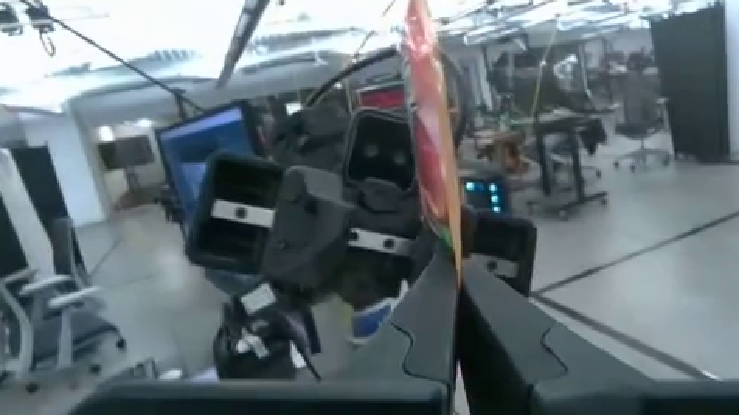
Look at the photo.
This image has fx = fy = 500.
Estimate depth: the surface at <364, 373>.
Approx. 0.06 m
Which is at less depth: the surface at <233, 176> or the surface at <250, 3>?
The surface at <233, 176>
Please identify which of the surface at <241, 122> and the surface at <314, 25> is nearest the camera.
The surface at <241, 122>
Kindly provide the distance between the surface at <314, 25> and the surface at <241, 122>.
Approx. 4.17 m
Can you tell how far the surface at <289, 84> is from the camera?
Approx. 4.80 m
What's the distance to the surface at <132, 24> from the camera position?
Approx. 4.42 m
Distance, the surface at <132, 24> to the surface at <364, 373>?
Approx. 5.08 m
